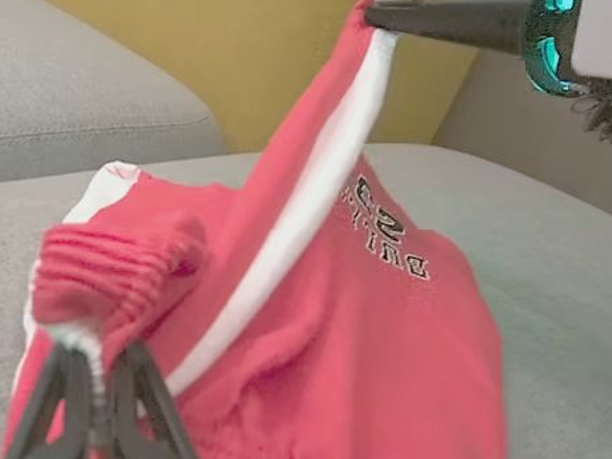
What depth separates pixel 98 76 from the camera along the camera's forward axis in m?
0.610

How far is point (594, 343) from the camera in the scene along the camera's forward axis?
369 millimetres

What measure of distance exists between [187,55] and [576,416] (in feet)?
1.967

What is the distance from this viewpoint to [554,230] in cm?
52.6

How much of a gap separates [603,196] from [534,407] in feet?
2.423

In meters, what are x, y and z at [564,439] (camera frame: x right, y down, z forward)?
(0.097, 0.082, 0.280)

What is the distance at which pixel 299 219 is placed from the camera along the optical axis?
18.7 cm

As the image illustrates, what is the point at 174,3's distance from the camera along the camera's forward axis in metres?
0.777

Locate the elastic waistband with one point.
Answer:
(100, 291)

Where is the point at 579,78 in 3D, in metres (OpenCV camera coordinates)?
(0.094, -0.053, 0.279)

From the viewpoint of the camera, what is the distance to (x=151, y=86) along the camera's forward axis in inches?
25.80

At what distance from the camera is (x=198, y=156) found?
0.673 meters

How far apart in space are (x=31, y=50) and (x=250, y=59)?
0.771 ft

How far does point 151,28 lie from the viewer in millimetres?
800
